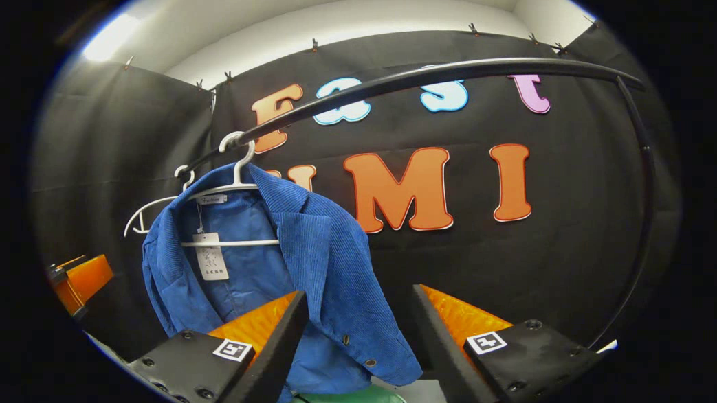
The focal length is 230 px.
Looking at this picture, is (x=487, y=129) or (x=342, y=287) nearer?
(x=342, y=287)

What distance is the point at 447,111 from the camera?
0.694 metres

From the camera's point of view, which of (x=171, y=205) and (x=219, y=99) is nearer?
(x=171, y=205)

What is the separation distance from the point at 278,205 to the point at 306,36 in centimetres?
119.1

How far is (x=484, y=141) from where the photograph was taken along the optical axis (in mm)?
663

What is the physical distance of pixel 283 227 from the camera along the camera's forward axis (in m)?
0.284

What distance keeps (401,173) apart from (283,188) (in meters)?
0.505

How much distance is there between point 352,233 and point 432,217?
0.450m

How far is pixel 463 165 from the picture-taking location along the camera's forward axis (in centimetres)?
68.4

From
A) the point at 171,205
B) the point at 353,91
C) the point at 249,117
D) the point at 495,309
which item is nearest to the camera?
the point at 353,91

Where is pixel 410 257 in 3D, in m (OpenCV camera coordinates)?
(0.184, 0.221, 0.733)

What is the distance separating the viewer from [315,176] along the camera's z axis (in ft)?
2.651

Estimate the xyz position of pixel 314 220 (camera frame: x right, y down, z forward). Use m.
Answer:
(-0.060, 0.030, 0.293)

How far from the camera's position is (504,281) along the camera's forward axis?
25.34 inches

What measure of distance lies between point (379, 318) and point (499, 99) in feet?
2.967

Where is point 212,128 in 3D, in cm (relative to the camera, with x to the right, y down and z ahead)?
(-79.9, -45.4, 94.4)

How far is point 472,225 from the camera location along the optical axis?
2.228 feet

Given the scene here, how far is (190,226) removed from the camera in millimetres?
287

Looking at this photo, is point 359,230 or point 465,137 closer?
point 359,230

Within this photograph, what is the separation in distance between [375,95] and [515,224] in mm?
741

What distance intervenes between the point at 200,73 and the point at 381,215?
181.6 cm

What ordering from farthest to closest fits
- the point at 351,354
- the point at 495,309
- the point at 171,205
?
1. the point at 495,309
2. the point at 351,354
3. the point at 171,205

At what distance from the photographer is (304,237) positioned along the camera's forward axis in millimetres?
285
